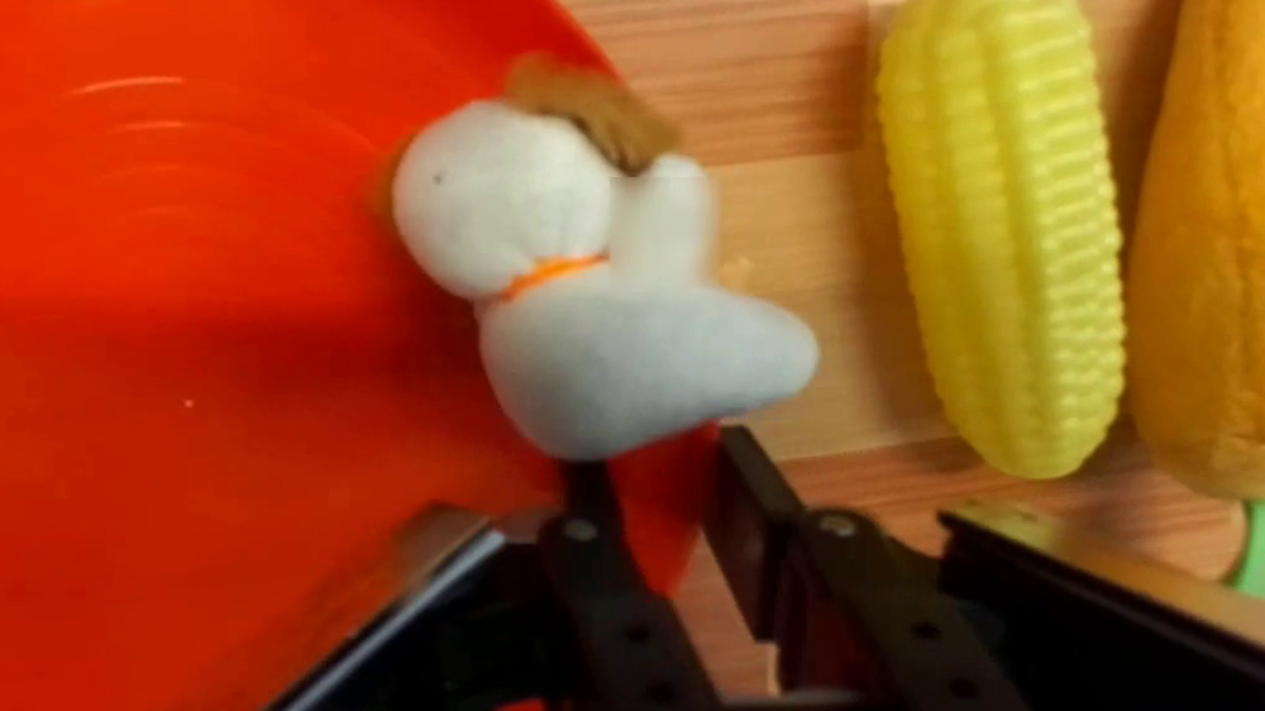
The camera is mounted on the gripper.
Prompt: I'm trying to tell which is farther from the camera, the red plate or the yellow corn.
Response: The red plate.

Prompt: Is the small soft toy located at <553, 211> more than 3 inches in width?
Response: No.

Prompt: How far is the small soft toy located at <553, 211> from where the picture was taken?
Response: 5.6 inches.

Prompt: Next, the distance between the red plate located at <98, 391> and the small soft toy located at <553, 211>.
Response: 3.6 inches.

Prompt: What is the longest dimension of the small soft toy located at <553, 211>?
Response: 2.4 inches.

